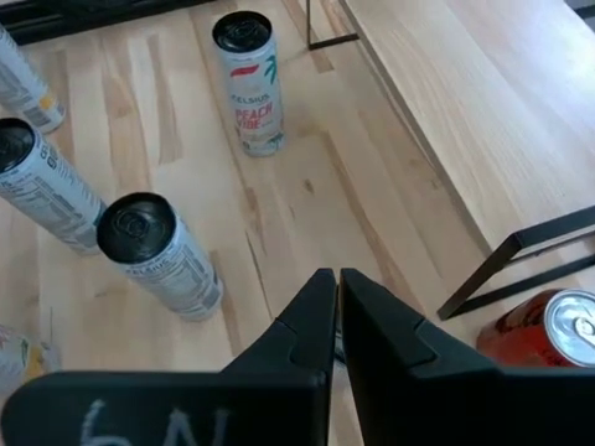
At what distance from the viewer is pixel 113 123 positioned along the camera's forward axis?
518 mm

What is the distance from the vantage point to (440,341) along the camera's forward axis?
0.218 feet

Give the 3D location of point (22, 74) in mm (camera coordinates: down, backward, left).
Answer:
(-164, -448, 304)

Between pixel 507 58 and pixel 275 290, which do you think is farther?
pixel 275 290

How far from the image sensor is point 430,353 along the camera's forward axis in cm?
6.2

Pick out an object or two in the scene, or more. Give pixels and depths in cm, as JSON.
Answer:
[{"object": "red can", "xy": [567, 328], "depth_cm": 27.3}]

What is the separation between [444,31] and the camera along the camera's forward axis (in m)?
0.36

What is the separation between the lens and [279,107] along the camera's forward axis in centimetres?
43.3

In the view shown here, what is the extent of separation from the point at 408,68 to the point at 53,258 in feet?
1.33

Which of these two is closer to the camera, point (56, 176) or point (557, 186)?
point (557, 186)

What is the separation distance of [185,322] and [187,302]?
61 mm

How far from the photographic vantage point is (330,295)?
86 millimetres

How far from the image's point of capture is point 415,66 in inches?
13.52

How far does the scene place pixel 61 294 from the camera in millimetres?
418

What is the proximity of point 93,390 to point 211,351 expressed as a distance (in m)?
0.37

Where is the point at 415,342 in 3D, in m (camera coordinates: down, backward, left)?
(0.020, -0.066, -0.019)

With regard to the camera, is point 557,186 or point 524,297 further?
point 524,297

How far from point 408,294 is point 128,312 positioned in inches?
11.06
